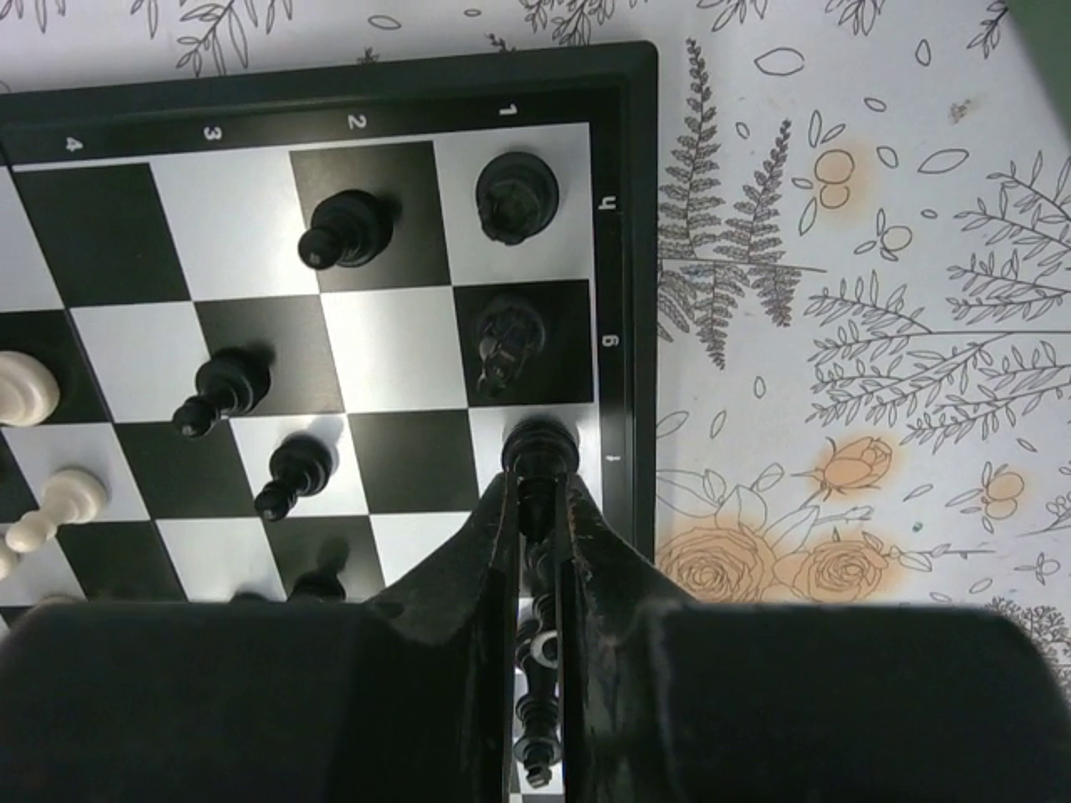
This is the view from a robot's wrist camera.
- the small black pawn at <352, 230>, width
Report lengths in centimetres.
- 1.5 centimetres, roughly.
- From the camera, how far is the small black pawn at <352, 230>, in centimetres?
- About 13.7 centimetres from the camera.
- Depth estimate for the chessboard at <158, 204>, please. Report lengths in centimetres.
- 14.6 centimetres.
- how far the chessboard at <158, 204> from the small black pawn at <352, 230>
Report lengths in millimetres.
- Around 48 millimetres, point to point.
